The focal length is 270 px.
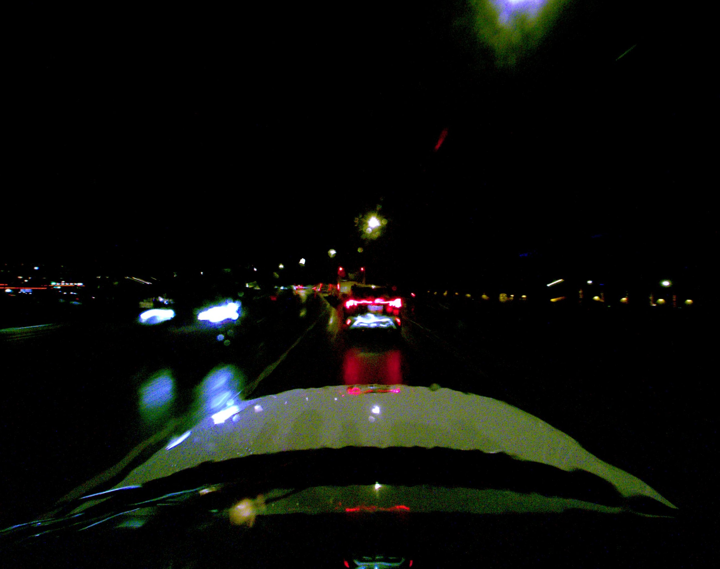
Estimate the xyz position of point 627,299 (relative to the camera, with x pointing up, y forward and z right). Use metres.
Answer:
(-0.37, 6.12, 5.97)

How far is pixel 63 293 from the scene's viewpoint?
8.41 metres

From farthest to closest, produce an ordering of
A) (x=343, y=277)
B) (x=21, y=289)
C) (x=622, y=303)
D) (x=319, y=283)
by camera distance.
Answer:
1. (x=21, y=289)
2. (x=319, y=283)
3. (x=343, y=277)
4. (x=622, y=303)

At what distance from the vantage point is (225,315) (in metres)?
6.82

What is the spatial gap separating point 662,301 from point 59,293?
15.6 metres

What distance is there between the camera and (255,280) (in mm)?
9308

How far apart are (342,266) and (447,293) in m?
9.82

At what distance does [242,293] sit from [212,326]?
7.89ft

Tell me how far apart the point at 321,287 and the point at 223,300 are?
50.1m

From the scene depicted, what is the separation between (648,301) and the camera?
17.8 ft

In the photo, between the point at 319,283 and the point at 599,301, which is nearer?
the point at 599,301

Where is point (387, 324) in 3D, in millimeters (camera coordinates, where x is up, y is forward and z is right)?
(-1080, 7088, 577)

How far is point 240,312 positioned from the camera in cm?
707

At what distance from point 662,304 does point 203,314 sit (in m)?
9.82

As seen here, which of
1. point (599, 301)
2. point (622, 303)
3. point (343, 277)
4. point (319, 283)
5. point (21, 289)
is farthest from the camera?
point (21, 289)

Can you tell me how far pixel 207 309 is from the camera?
666cm

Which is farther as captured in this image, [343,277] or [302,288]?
[302,288]

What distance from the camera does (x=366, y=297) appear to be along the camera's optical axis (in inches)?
283

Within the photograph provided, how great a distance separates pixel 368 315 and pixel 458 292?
9508 millimetres

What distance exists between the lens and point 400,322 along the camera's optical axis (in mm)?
7198

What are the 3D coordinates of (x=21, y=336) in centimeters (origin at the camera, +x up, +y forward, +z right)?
(-98, 507, -647)

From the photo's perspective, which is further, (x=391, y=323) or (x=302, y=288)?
(x=302, y=288)

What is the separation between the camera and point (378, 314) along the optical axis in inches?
281
